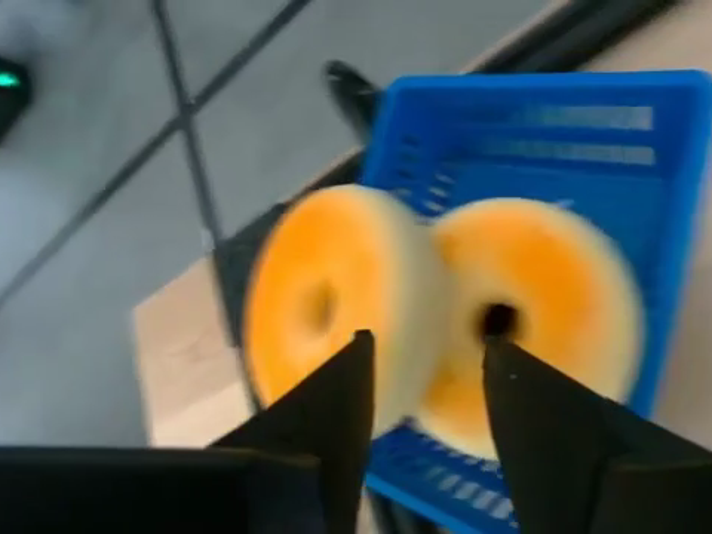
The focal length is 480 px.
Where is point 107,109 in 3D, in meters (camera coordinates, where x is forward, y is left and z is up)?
(2.163, 1.087, 0.693)

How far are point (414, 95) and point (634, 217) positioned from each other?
99mm

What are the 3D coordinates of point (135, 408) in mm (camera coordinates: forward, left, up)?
(1746, 784, -506)

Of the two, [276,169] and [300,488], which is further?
[276,169]

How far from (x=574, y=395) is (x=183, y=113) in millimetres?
1982

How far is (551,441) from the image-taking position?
69mm

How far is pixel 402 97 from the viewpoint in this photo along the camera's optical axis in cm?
19.0

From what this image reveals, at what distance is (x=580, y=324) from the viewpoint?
0.132 m

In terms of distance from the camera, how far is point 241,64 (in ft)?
5.511

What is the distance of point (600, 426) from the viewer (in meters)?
0.062

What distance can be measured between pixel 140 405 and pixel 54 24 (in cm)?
211.1

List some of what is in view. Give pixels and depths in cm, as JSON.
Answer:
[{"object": "blue basket", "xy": [616, 165], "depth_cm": 18.4}]

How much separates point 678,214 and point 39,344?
8.498ft

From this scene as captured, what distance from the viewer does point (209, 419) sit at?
1.015 ft

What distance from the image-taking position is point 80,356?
6.562 ft

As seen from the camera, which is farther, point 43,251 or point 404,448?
point 43,251

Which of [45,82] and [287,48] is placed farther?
[45,82]

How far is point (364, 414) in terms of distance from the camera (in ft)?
0.274
